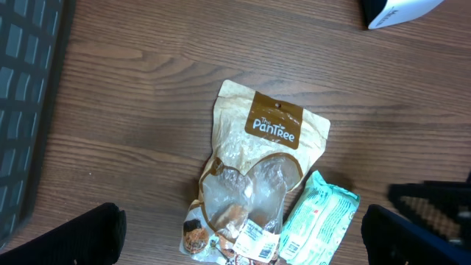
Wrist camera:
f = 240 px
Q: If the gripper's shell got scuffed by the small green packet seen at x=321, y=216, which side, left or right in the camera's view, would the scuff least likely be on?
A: left
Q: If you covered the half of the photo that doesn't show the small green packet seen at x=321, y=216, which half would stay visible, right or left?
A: right
